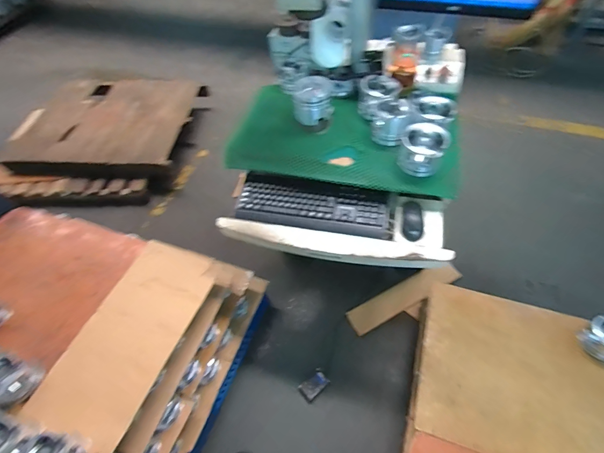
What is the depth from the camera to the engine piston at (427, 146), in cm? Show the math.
Edge pixels: (424, 122), (424, 177)
Physical size parallel to the image plane ≈ 15.1 cm
Size in pixels = 177 − 122 = 55 px
Focal length ≈ 320 px
Distance from the camera = focal length × physical size / size in pixels = 320 × 15.1 / 55 = 87.9 cm
